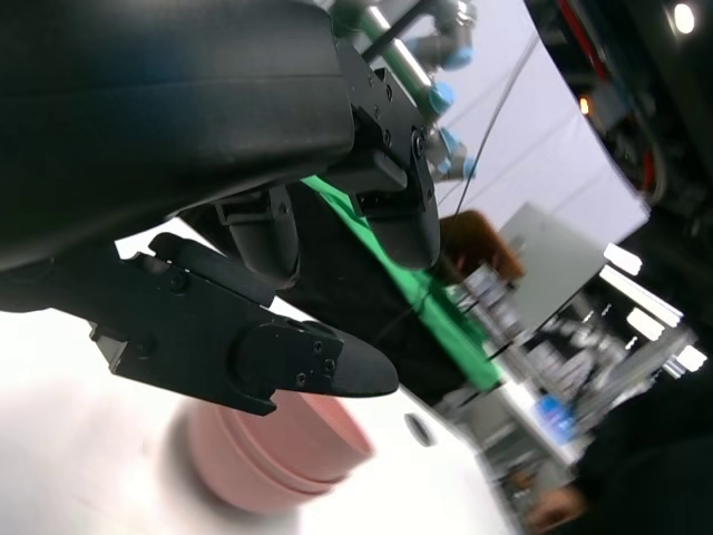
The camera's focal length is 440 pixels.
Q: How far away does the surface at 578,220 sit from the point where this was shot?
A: Looks like 2.532m.
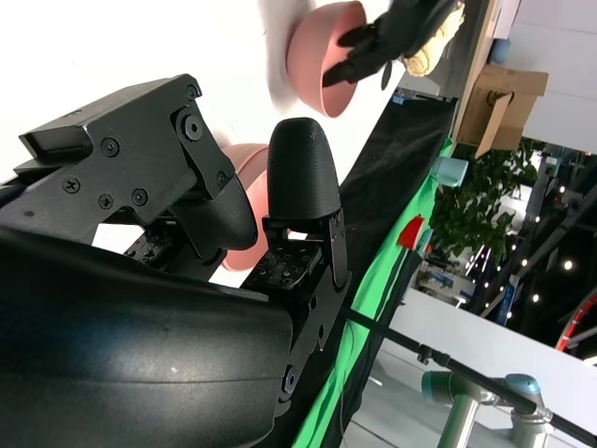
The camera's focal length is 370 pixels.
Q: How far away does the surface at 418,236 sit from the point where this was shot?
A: Looks like 0.907m.
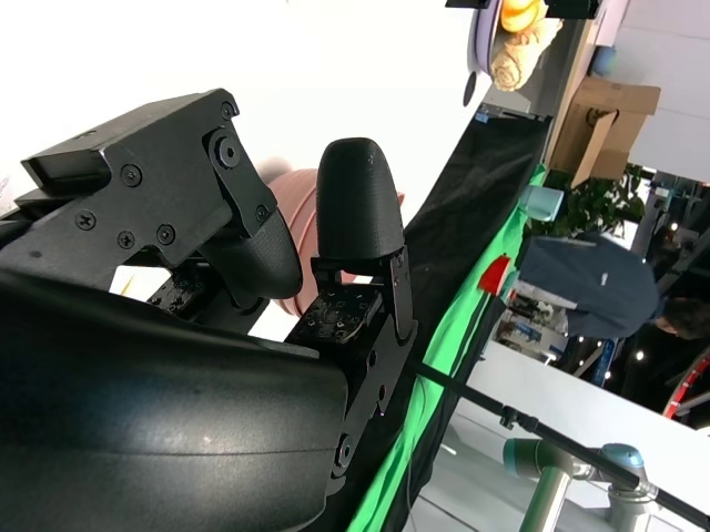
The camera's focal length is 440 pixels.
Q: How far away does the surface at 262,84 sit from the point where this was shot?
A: Looks like 0.301m.
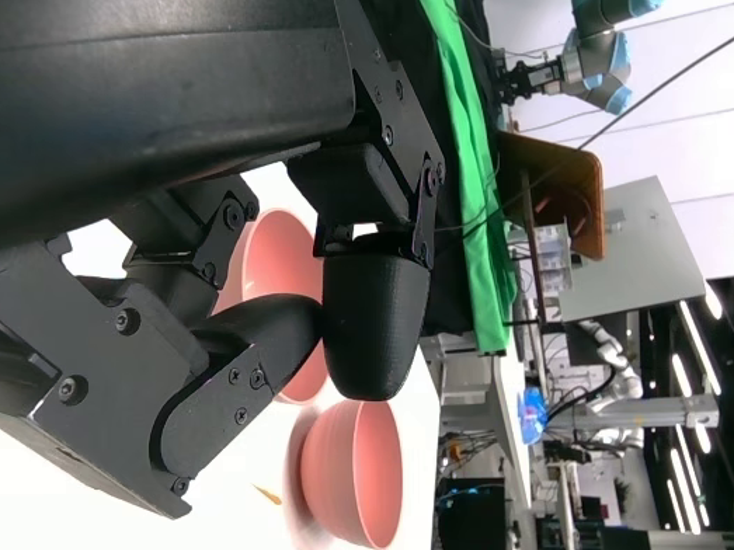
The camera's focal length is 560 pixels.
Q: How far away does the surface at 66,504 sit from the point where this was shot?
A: Looks like 0.233m.
